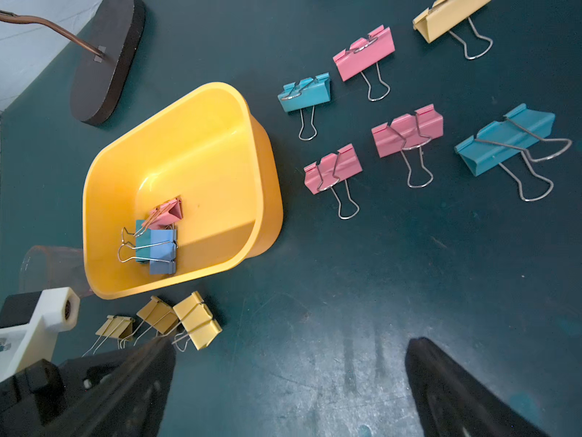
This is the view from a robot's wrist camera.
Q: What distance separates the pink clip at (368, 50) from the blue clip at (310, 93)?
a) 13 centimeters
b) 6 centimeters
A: b) 6 centimeters
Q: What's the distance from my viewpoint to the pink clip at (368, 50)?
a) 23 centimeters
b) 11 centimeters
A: a) 23 centimeters
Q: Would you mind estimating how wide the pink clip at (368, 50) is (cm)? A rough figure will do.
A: 3 centimeters
